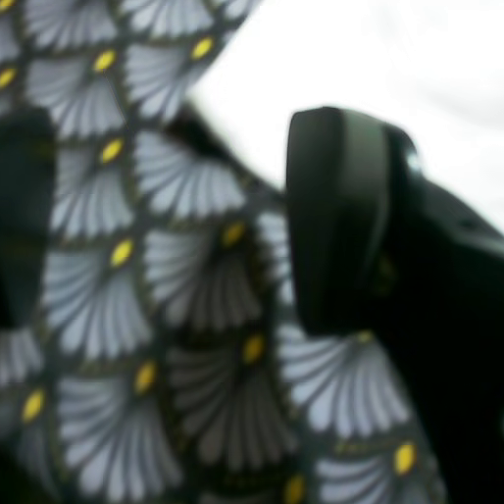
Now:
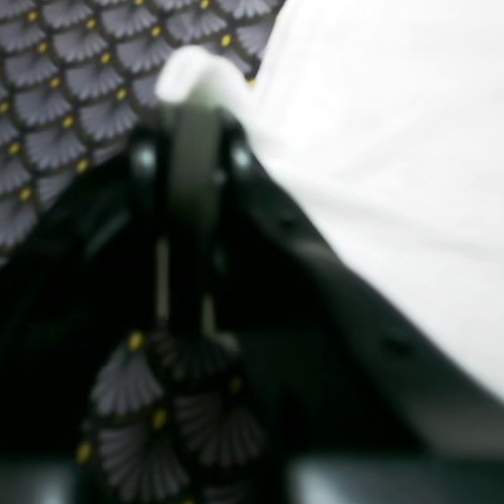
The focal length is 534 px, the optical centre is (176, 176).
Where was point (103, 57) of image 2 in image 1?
out of view
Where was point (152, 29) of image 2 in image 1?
out of view
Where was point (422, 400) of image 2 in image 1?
on the gripper
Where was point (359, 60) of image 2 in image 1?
out of view
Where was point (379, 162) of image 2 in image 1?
out of view
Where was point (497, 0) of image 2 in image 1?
out of view
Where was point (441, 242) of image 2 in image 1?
out of view
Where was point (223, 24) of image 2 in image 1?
out of view
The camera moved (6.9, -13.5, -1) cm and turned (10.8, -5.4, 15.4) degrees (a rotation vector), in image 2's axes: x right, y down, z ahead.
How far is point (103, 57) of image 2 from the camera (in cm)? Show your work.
Match in image 1: out of view, so can't triangulate
Depth by eye ≈ 27.2 cm
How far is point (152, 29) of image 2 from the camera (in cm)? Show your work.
Match in image 1: out of view, so can't triangulate
Depth by eye ≈ 27.2 cm
